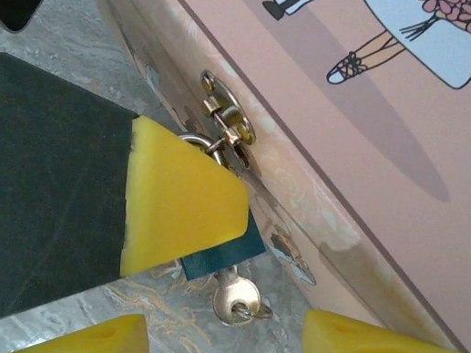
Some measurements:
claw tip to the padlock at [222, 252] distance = 0.8 in
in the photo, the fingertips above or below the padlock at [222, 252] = below
